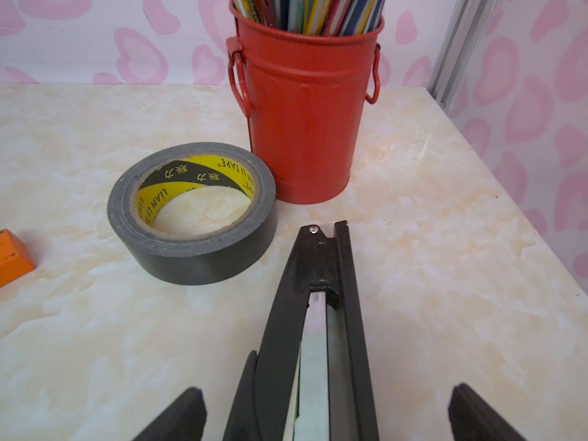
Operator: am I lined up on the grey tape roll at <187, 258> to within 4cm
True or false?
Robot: False.
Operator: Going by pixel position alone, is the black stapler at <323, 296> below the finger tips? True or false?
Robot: False.
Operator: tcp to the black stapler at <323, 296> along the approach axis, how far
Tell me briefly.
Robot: 7.0cm in the pointing direction.
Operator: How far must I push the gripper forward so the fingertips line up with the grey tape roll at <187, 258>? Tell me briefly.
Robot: Around 7.8cm to go.
